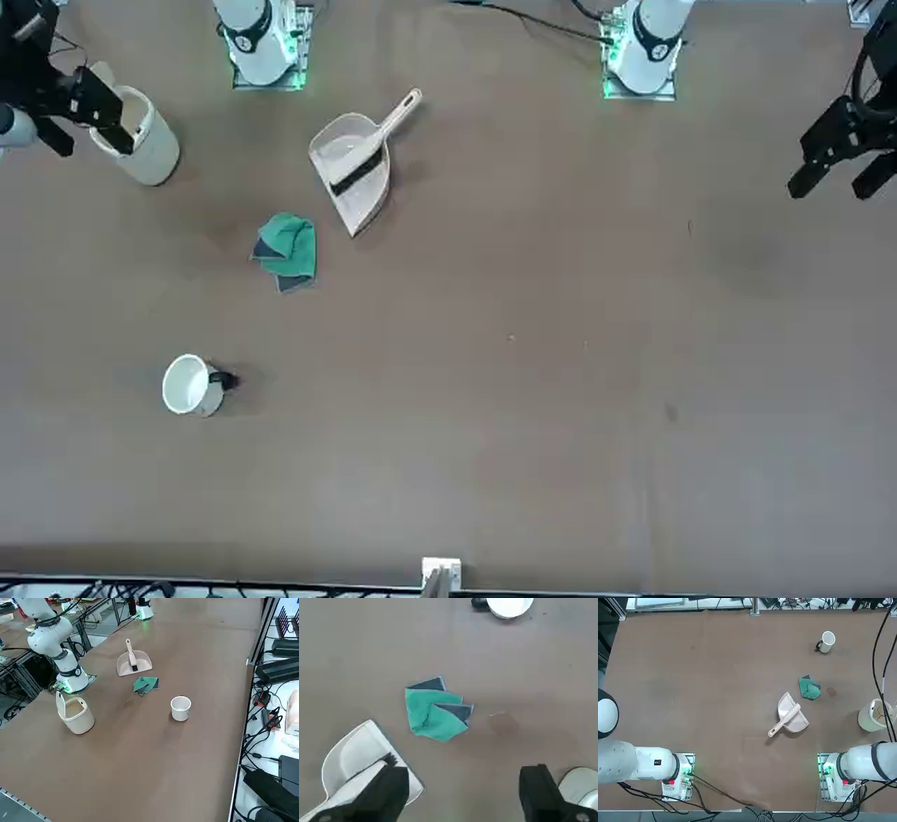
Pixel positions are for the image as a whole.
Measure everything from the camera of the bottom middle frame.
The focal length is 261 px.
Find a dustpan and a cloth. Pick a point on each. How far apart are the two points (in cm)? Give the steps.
Dustpan: at (361, 759), depth ≈ 65.2 cm
Cloth: at (432, 713), depth ≈ 62.0 cm
Gap across the image ≈ 22.4 cm
Depth gap = 65.2 − 62.0 = 3.2 cm
Straight-line distance = √(gap across the image² + depth gap²) = √(22.4² + 3.2²) = 22.6 cm
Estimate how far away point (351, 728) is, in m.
0.64
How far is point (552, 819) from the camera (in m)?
0.10
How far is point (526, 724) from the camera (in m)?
0.64
